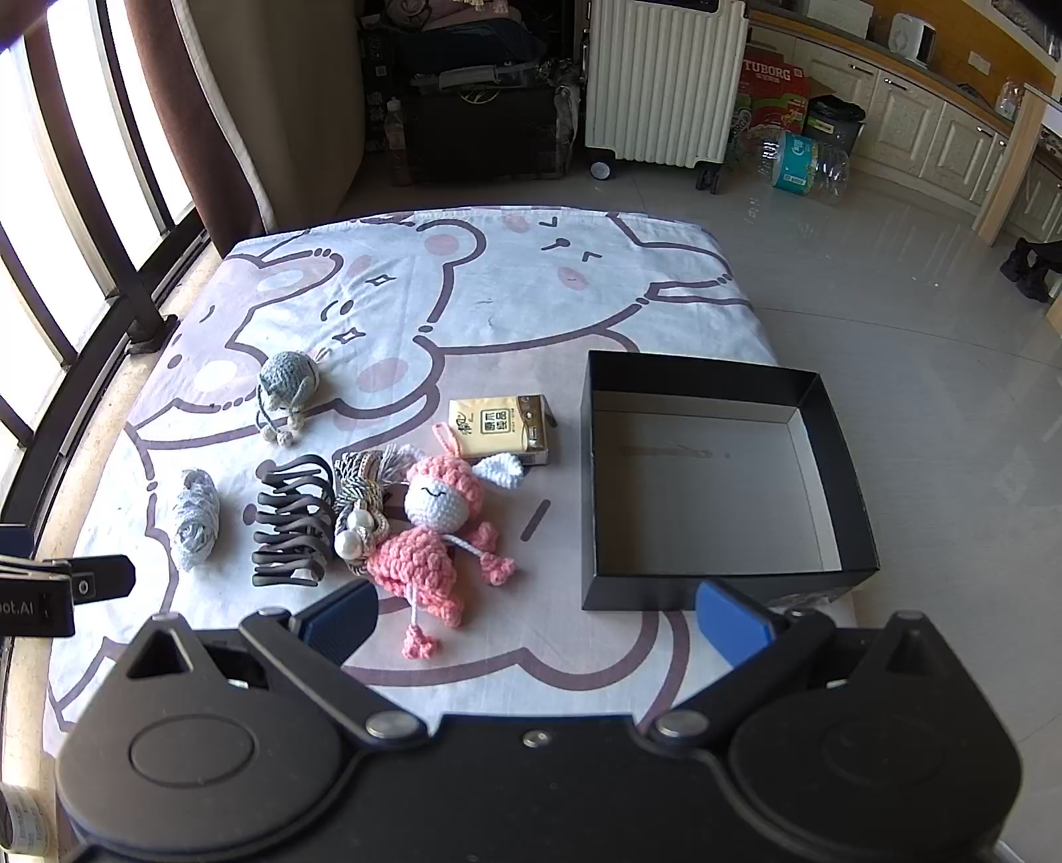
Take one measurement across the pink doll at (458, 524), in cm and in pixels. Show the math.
True size ≈ 14.8 cm
Edge pixels: (402, 650), (490, 456)
Apparent size = √((490 − 402)² + (650 − 456)²) = 213 px
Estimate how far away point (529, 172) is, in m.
1.023
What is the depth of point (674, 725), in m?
0.054
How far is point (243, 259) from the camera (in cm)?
58.9
